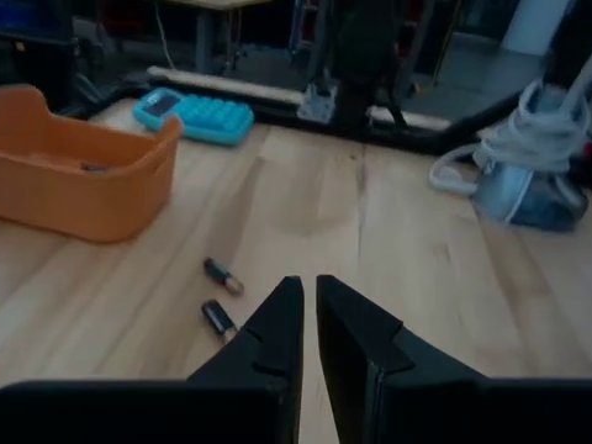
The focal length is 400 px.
At what distance from the camera does the spot at pixel (5, 265) appear?
30.2cm.
Tell me the distance between the camera and the spot at pixel (585, 263).
44.0cm.
Find the depth of the spot at pixel (434, 82).
356.5cm.
Along the camera's depth axis, how much farther is the spot at pixel (287, 142) than the spot at pixel (216, 290)?
25.7cm.
Depth of the spot at pixel (422, 193) from the viewer?
51.3cm.
What's the depth to the spot at pixel (62, 121)?
41.8cm.
Taking depth into account, what's the distance between the spot at pixel (585, 263) and the spot at pixel (422, 193)?
18.3cm.
